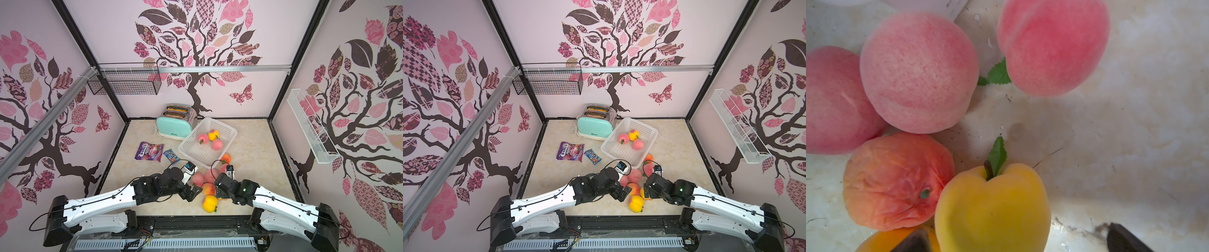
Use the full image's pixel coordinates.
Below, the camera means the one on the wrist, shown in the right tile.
1. the plain yellow peach located at [992, 223] vs point [811, 236], which is further away
Point [811, 236]
2. is point [1107, 179] further away than 100 mm from cam
Yes
3. Are the camera and point [1145, 233] separated by more than 400 mm?
No
4. Which has the lower depth value, point [867, 220] or point [1087, 175]?
Point [867, 220]
5. How far from point [811, 236] is the plain yellow peach located at [992, 223]?
~226 mm
6. How far away does point [1202, 234] sit from the point where this was shot?
~153 mm
